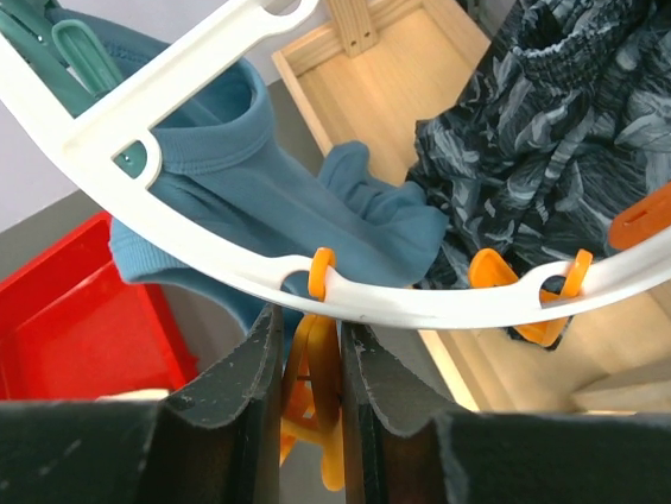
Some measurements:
Q1. depth from camera for pixel [65, 336]
(in mm)
A1. 624

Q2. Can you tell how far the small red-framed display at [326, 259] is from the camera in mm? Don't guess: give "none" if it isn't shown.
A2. none

Q3. As seen in the photo, which lies farther from the camera: pixel [428, 81] or pixel [643, 342]?
A3. pixel [428, 81]

Q4. Could you estimate how far the teal cloth at [245, 177] is from the camera in mm? Don't guess: give "none" if it isn't shown.
A4. 204

Q5. What distance separates the dark patterned fabric at [565, 118] from the camera in mm? Don't guess: give "none" if it isn't shown.
A5. 279

